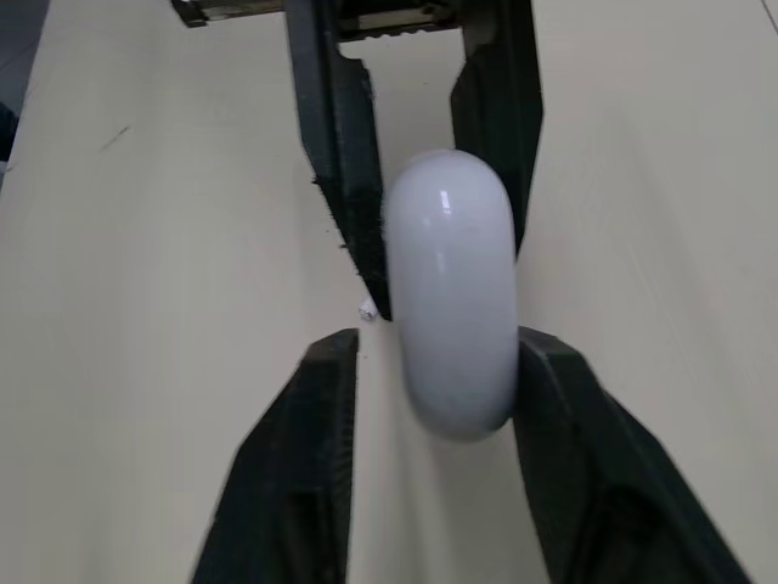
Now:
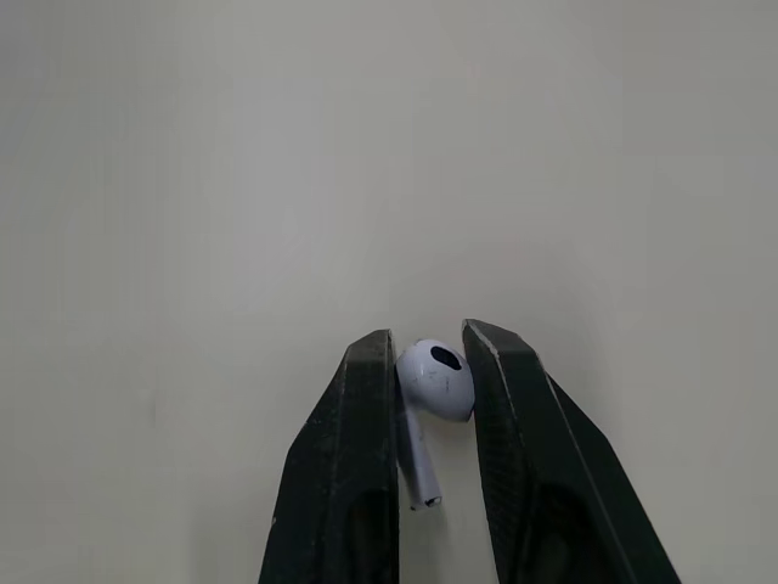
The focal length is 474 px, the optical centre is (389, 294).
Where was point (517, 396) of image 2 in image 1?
on the gripper
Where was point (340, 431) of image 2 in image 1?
on the gripper
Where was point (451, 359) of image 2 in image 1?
on the gripper
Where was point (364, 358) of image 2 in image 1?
on the gripper
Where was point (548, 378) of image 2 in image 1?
on the gripper
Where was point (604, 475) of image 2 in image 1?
on the gripper
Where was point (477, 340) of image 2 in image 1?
on the gripper
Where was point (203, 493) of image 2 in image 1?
out of view
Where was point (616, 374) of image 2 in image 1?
out of view
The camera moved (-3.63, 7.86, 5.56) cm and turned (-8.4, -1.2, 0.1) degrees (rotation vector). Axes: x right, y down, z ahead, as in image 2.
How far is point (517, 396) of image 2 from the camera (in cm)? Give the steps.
In image 1: it moves with the camera, so can't triangulate
Depth by eye ≈ 7.0 cm
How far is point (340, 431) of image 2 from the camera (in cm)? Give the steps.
In image 1: it moves with the camera, so can't triangulate
Depth by eye ≈ 6.7 cm
